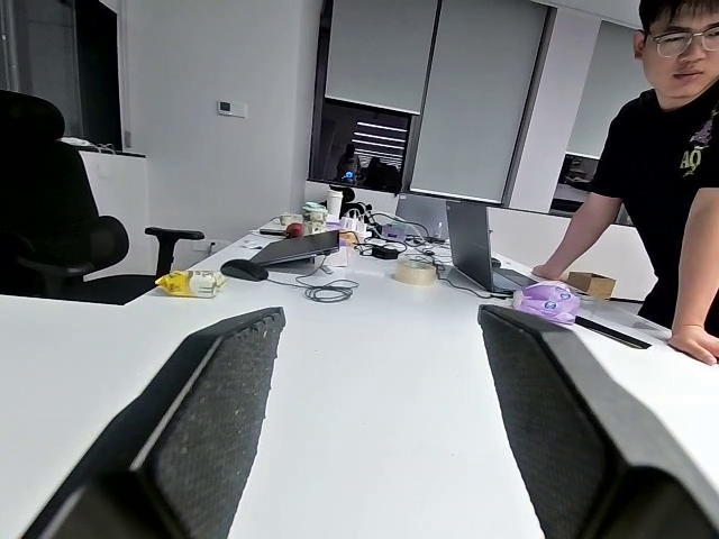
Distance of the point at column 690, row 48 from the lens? 25.9 inches
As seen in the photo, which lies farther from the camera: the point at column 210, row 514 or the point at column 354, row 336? the point at column 354, row 336
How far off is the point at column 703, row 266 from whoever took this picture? 28.8 inches
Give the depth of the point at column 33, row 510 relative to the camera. 8.5 inches
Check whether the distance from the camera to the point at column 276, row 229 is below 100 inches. yes
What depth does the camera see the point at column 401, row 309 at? 27.9 inches
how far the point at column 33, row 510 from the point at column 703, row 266 42.8 inches
